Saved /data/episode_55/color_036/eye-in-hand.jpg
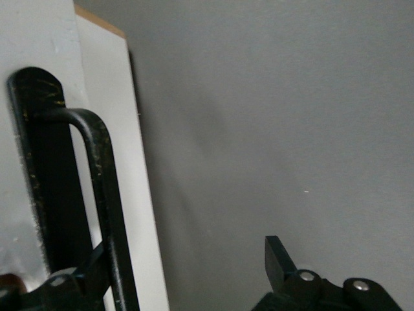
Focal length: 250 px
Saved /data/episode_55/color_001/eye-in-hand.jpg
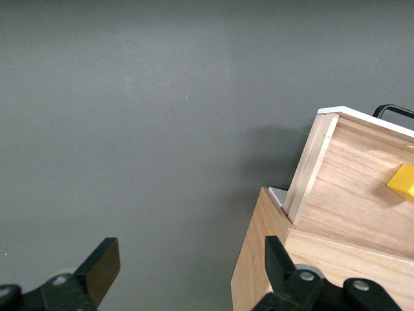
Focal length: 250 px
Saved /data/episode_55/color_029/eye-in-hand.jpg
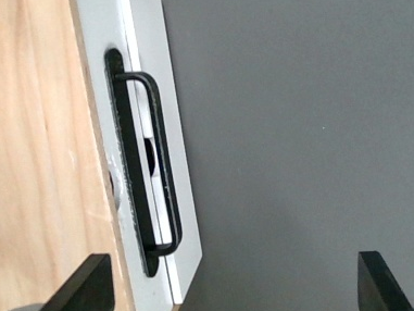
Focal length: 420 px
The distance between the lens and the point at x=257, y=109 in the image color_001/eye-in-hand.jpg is 52.7cm.
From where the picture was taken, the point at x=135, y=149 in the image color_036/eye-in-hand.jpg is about 26.4cm away.
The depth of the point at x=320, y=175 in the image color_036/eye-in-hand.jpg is 25.3cm.
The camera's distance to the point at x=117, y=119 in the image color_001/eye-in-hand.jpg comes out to 53.7cm.
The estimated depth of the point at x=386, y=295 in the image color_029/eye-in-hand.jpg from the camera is 11.7cm.
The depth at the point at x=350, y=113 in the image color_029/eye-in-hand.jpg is 48.2cm.
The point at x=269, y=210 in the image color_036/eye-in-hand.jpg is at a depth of 27.1cm.
